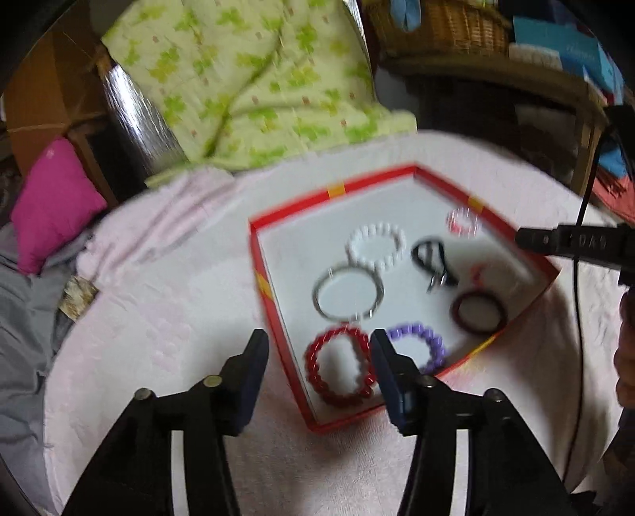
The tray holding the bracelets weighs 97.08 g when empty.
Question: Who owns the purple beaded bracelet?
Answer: Can't tell from the photo

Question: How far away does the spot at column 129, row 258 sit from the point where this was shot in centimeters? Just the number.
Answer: 42.1

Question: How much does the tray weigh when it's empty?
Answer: 97.08 g

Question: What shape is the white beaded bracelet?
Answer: Round, like a ring

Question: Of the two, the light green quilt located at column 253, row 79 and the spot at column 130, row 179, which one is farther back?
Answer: spot at column 130, row 179

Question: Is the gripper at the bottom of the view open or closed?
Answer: Open

